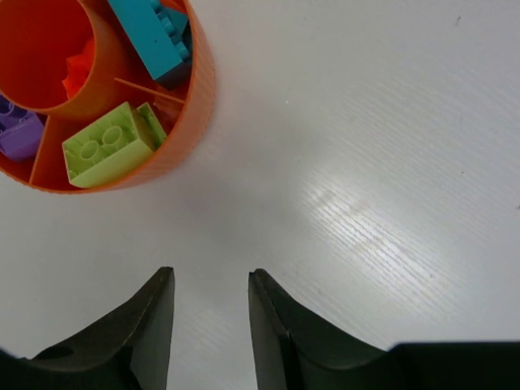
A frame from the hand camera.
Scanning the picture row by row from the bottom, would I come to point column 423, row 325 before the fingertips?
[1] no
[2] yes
2
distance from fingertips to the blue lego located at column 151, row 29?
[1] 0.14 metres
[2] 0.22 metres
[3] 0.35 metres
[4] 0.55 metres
1
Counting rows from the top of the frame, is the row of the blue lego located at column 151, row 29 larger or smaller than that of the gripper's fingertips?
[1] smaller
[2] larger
1
